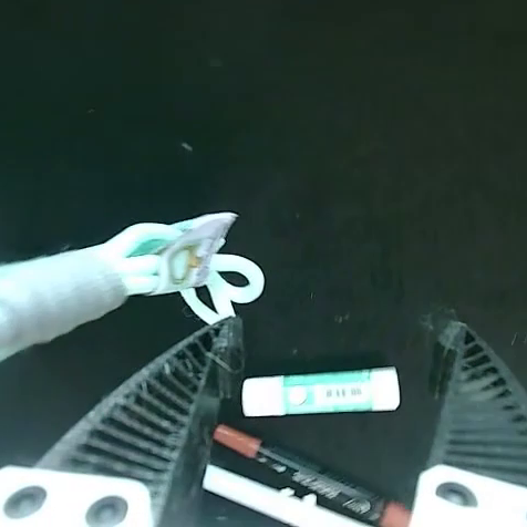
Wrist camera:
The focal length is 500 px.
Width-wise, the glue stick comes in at twenty-one millimetres.
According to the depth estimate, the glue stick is two hundred seventy-two millimetres from the camera.
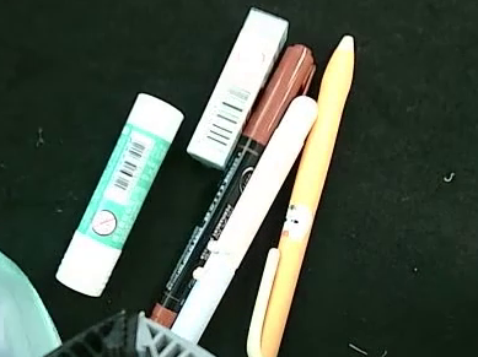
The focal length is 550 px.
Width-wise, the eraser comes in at seventeen millimetres.
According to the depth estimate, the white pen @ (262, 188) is two hundred twenty-three millimetres from the camera.
